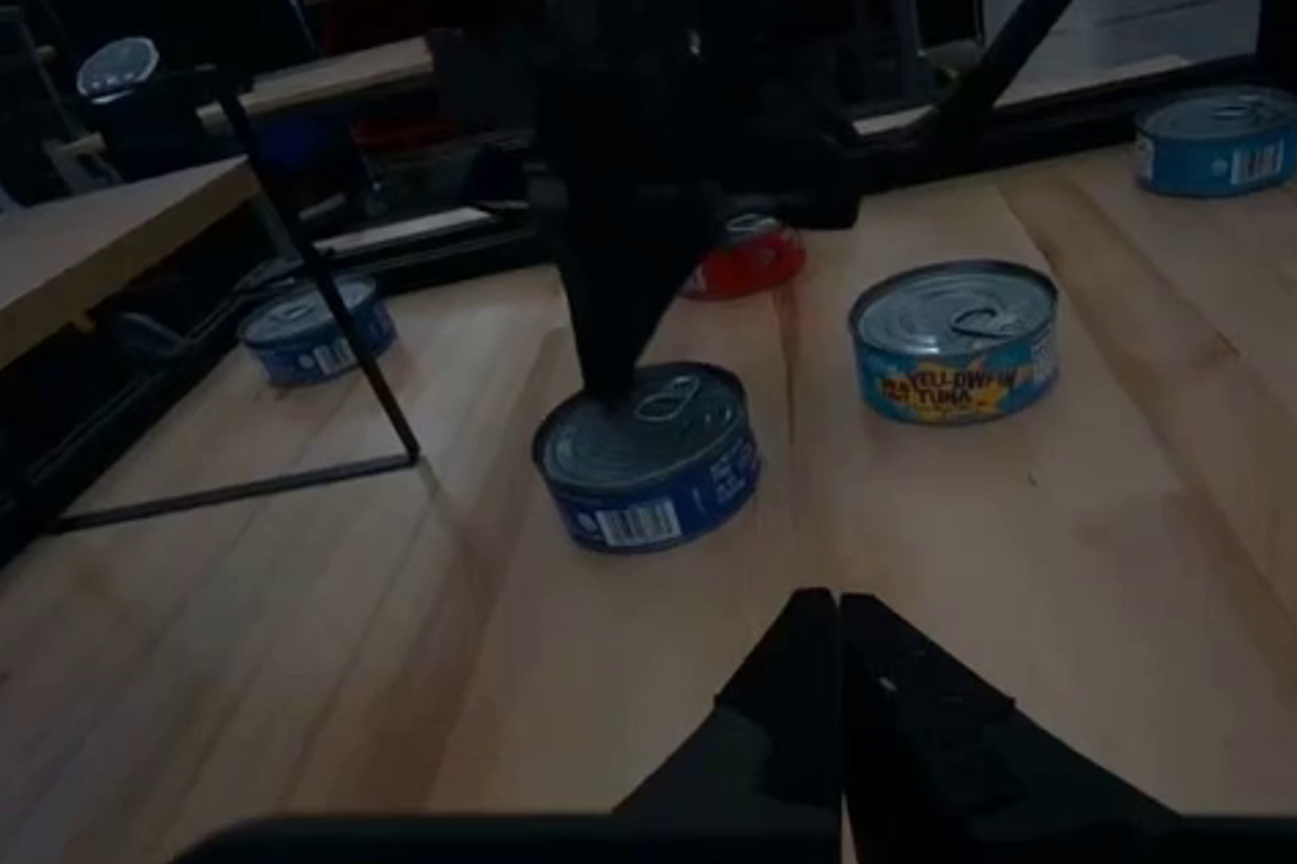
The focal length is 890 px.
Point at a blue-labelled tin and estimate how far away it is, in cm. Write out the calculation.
Pixel: (645, 462)
Edge pixels: (558, 500), (747, 418)
Apparent size = √((747 - 558)² + (500 - 418)²) = 206 px
Actual size ≈ 7.4 cm
Depth = focal length × actual size / apparent size = 890 × 7.4 / 206 = 32.0 cm
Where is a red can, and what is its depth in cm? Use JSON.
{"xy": [760, 259], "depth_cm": 48.6}
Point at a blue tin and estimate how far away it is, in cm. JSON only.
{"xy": [292, 336], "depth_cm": 50.1}
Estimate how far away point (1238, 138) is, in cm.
45.5
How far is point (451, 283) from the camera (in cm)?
61.1
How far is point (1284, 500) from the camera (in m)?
0.281
